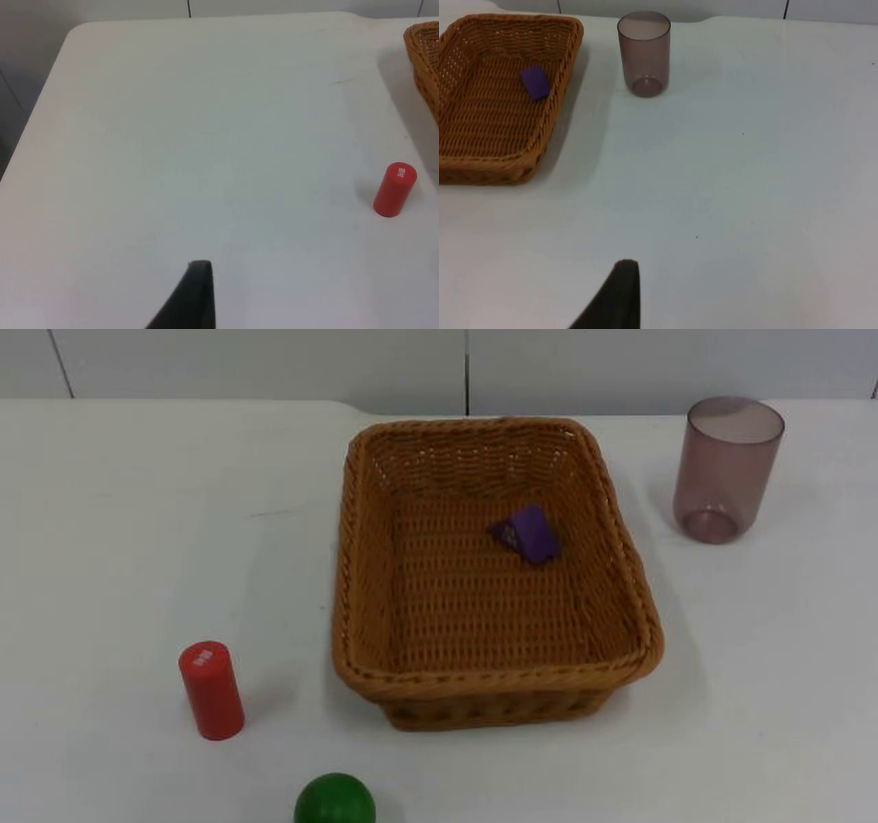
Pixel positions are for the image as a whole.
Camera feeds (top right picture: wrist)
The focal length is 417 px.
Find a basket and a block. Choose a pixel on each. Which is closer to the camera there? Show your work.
Basket: pixel (487, 168), depth ~ 45.6 cm
Block: pixel (535, 82), depth ~ 57.3 cm
Comparison: 45.6 < 57.3
Answer: basket
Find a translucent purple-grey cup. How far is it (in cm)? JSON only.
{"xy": [643, 54], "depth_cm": 53.1}
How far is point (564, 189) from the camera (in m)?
0.49
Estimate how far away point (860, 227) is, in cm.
44.7
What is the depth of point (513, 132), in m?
0.55
